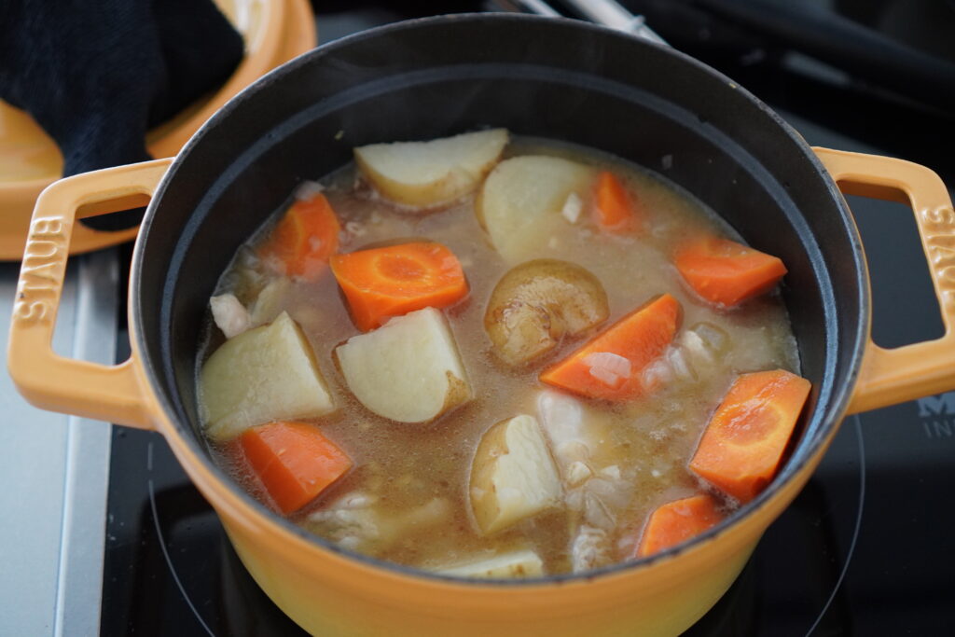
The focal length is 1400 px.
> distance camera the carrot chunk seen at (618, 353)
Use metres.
0.450 m
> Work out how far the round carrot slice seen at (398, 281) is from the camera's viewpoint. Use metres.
0.466 m
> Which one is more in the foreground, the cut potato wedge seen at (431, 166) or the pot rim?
The pot rim
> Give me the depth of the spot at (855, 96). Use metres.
0.558 m
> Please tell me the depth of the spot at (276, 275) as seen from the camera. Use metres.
0.482 m
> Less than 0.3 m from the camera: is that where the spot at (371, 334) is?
No
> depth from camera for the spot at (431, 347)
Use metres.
0.441 m
